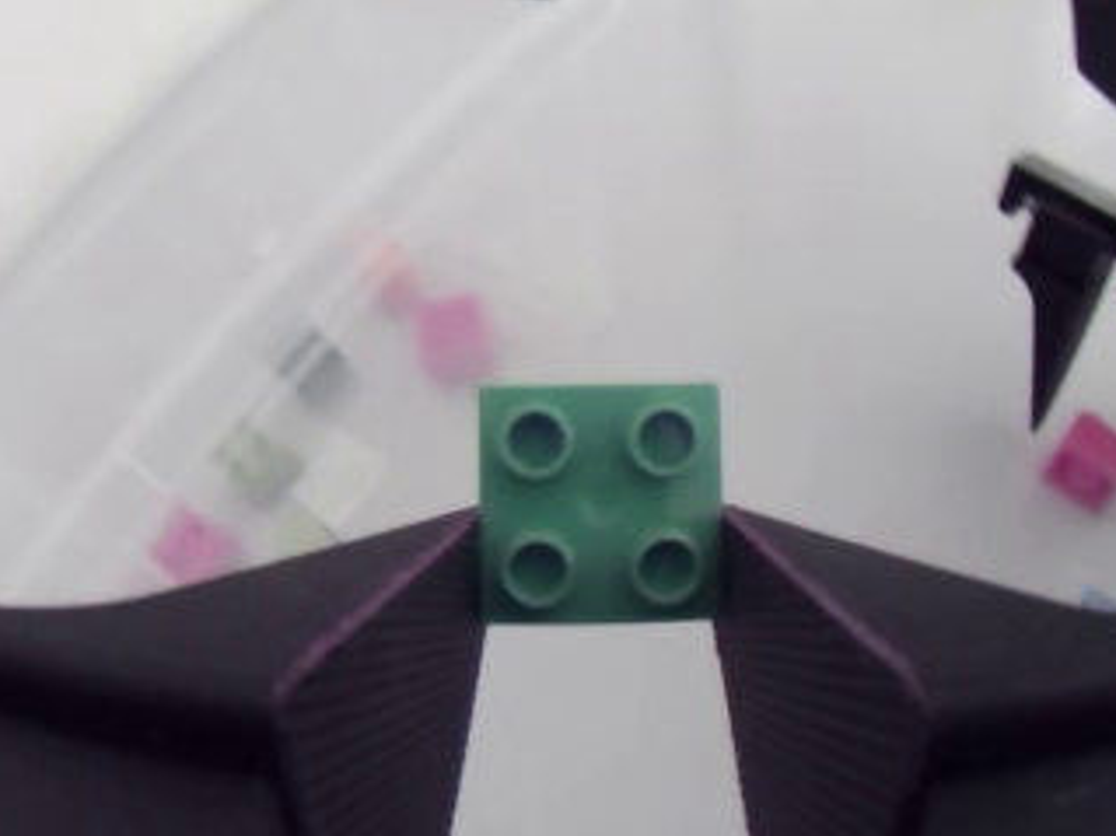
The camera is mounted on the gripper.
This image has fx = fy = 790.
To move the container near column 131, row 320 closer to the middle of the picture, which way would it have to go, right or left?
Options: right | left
right
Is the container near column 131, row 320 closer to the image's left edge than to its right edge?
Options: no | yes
yes
